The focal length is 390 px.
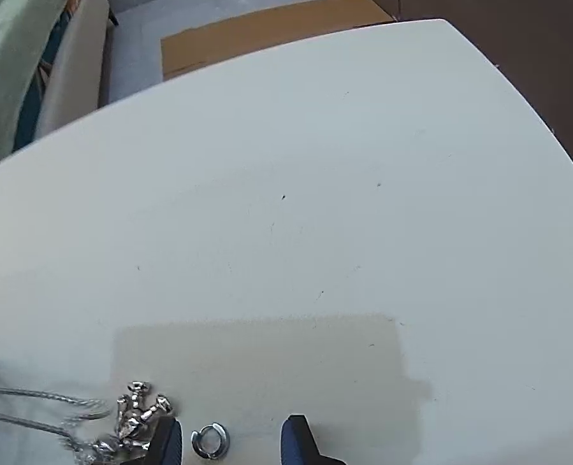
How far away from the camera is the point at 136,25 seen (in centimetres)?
128.6

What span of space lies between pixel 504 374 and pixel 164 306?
13.2 centimetres

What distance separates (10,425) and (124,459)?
6.7 cm

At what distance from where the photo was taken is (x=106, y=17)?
1171 millimetres

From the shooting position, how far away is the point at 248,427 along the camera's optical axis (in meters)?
0.12

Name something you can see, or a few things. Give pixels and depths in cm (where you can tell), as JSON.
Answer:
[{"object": "shiny pendant", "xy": [132, 423], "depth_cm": 12.5}, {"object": "small silver ring", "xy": [210, 442]}]

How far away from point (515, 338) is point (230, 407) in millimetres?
107

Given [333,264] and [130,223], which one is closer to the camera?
[333,264]

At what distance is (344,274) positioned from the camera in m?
0.15

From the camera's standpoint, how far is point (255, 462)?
114 mm

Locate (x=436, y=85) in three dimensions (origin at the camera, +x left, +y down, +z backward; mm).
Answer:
(-82, -83, -193)

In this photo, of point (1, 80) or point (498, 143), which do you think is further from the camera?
point (1, 80)

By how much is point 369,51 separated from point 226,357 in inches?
7.45

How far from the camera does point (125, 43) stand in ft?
3.97

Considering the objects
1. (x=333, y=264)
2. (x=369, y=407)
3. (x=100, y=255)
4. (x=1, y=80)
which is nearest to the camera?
(x=369, y=407)

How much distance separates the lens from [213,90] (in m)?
0.22

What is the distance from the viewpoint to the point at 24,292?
0.17 meters

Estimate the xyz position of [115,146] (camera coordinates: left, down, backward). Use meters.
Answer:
(0.095, -0.053, -0.208)
